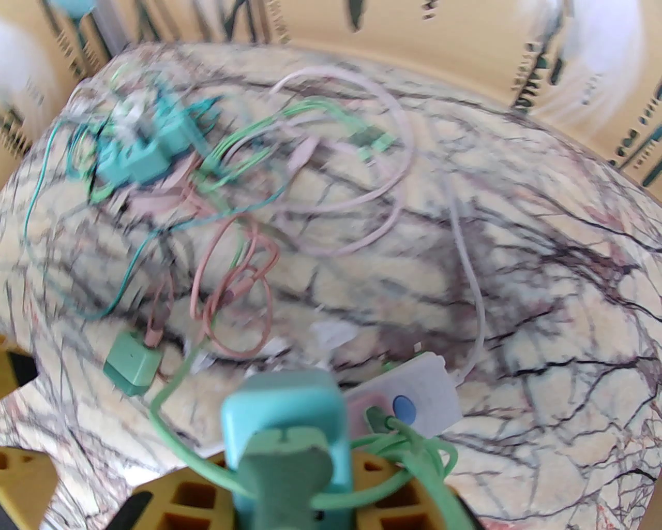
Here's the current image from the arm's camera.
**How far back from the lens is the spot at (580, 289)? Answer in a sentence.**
The distance from the camera to the spot at (580, 289) is 0.269m.

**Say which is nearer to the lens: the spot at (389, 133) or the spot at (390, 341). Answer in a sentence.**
Between the spot at (389, 133) and the spot at (390, 341), the one that comes first in depth is the spot at (390, 341).

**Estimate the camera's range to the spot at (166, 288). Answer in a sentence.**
In this image, the depth of the spot at (166, 288) is roughly 0.311m.

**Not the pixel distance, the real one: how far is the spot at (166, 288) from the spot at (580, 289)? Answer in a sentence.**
A straight line from the spot at (166, 288) to the spot at (580, 289) would be 0.423m long.

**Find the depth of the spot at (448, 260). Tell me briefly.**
The camera is separated from the spot at (448, 260) by 0.297m.

